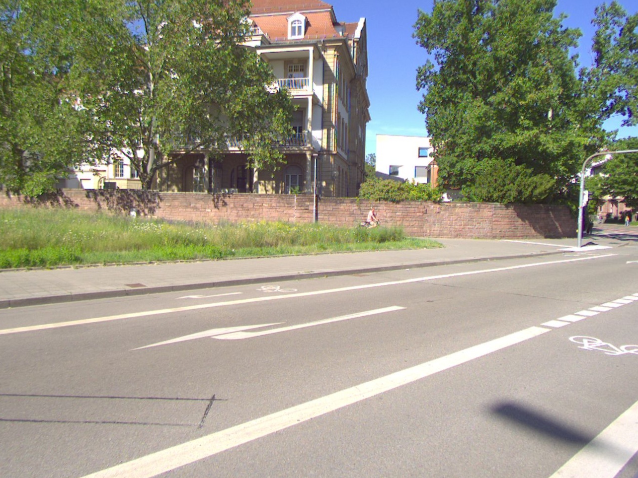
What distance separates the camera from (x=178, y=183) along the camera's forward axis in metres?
44.6

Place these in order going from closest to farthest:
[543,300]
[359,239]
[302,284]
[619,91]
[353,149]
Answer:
[543,300], [302,284], [359,239], [619,91], [353,149]

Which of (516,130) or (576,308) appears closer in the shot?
(576,308)

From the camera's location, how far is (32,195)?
110 ft

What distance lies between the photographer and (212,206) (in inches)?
1207

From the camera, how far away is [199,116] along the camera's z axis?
113 ft

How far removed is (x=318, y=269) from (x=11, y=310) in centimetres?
746

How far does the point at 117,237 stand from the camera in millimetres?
13962

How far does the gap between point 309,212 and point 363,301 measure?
21.2 metres

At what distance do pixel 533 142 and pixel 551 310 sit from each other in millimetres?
26281

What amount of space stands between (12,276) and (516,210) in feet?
103

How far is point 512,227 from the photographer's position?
112 feet

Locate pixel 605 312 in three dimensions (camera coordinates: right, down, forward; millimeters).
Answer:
(4677, 1149, 8748)

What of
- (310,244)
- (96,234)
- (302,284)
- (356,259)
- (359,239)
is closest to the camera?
(302,284)

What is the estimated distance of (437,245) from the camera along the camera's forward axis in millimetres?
22360

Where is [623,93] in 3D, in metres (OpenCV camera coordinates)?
(18.88, -8.81, 32.69)

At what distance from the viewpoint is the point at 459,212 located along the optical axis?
105 ft

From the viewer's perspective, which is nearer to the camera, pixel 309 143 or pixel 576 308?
pixel 576 308

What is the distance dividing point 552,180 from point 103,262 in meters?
28.8

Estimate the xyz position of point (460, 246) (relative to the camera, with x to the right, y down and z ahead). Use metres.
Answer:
(6.25, 0.31, 22.86)

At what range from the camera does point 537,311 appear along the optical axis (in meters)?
8.59

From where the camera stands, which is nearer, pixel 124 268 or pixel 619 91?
pixel 124 268

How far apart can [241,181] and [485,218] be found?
2378 cm
